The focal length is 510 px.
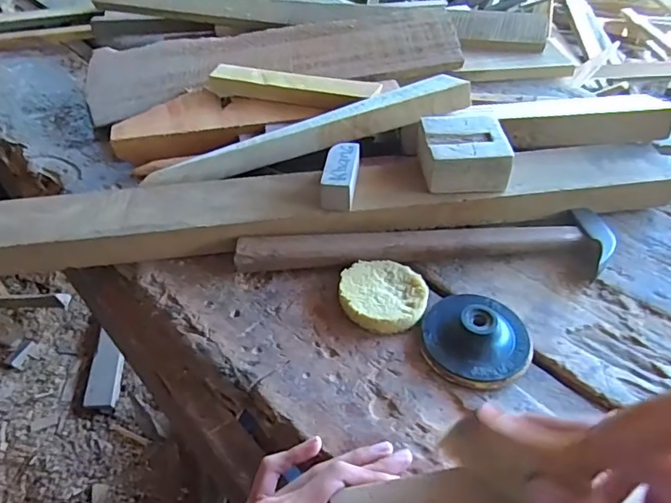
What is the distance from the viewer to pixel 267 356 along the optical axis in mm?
426

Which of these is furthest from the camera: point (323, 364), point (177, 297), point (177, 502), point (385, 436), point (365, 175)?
point (177, 502)

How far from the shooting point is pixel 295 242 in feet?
1.590

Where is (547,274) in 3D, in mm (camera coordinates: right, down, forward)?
(204, 22, 495)

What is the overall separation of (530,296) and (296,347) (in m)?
0.220

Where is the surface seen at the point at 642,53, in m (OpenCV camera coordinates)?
(1.016, -0.655, 1.697)

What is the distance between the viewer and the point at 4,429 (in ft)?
3.621

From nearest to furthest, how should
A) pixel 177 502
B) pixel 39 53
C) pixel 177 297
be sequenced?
pixel 177 297, pixel 39 53, pixel 177 502

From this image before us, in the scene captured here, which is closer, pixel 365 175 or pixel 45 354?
pixel 365 175

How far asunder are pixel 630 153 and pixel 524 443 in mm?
418

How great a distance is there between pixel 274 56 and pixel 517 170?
391mm

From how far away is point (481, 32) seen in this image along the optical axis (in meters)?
0.785

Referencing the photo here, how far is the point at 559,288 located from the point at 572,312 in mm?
28

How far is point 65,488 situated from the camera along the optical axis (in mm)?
1041

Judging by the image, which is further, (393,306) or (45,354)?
(45,354)

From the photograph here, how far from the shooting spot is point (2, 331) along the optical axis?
125.3 centimetres

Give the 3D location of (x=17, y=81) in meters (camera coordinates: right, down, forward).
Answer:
(-0.492, -0.263, 0.783)

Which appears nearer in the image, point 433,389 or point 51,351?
point 433,389

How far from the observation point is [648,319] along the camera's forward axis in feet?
1.508

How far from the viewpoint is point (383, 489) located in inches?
12.53

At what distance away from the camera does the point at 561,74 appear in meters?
0.756

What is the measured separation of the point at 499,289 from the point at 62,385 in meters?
1.091

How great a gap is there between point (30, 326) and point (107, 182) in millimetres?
871
